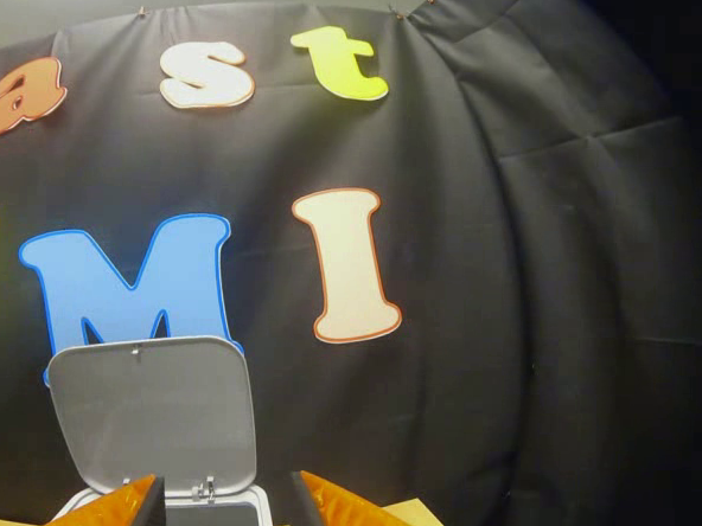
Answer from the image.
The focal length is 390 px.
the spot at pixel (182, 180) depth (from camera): 0.581 metres.
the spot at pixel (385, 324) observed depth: 0.668 metres.
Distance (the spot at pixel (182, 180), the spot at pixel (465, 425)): 0.751 metres.
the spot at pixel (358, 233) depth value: 0.678 metres.
